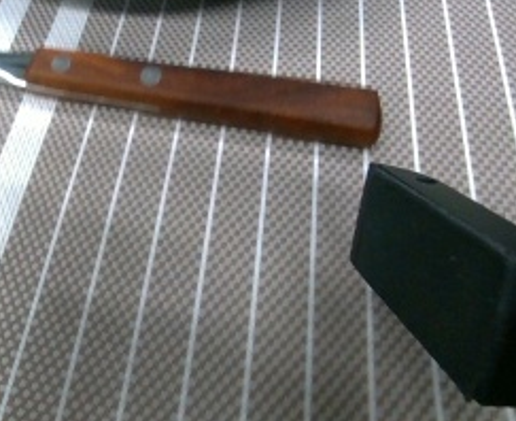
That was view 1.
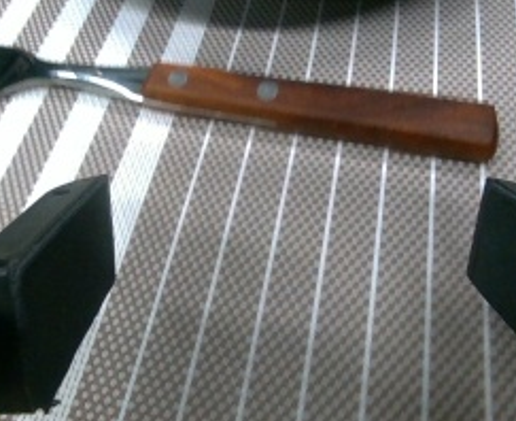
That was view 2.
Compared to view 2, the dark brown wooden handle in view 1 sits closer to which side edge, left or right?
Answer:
left
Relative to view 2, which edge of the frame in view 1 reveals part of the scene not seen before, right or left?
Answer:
right
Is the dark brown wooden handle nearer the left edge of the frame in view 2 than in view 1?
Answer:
no
